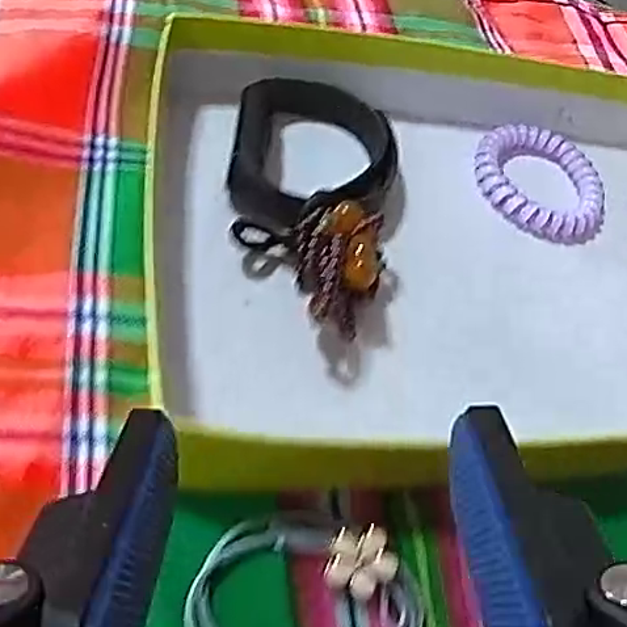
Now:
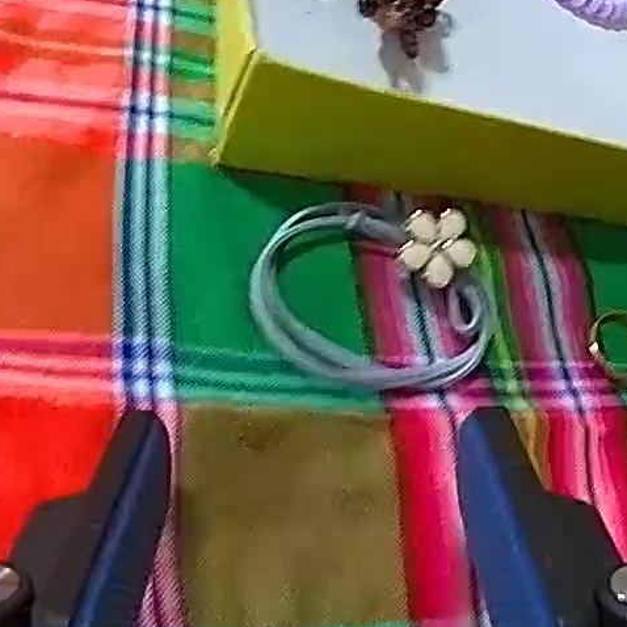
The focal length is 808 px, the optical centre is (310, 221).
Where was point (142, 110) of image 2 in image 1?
[82, 437]
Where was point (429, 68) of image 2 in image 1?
[371, 345]
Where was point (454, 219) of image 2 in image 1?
[378, 535]
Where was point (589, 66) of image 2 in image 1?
[549, 299]
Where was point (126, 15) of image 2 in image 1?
[65, 328]
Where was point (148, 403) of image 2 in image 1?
out of view
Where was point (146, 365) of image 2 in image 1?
out of view
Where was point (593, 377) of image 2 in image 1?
out of view
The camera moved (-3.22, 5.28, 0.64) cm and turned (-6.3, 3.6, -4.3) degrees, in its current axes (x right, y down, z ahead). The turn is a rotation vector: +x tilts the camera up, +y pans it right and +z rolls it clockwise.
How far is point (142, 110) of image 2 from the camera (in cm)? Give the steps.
Same point in image 1: (82, 437)
Lens distortion: too large to triangulate
Depth by eye: about 18.0 cm
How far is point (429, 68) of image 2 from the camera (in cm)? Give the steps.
Same point in image 1: (371, 345)
Lens distortion: small
Without the rotation = (371, 345) rotated by (6.3, -3.6, 4.3) degrees = (314, 257)
Shift in y = 257 - 68 = 189 px
Pixels from centre = 257 - 221 = 36 px
Depth = (focal length * move down - pixels from centre * move ahead) / shift = (808 * 5.28 - 36 * 0.64) / 189 = (4266.24 - 23.04) / 189 = 4243.2 / 189 = 22.5 cm
